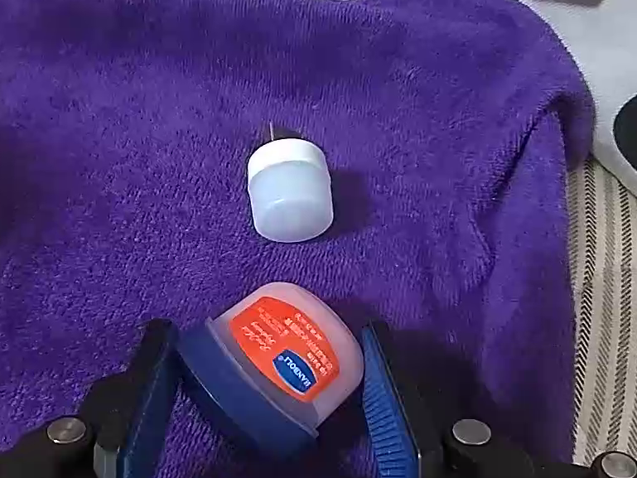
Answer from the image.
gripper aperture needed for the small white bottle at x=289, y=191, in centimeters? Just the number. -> 2.3
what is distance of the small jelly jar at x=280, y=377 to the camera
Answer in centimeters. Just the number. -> 10.2
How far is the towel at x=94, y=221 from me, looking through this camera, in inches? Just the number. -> 6.1
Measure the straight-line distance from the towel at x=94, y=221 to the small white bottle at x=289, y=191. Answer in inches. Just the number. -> 2.5
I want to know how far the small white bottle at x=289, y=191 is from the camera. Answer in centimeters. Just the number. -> 13.6
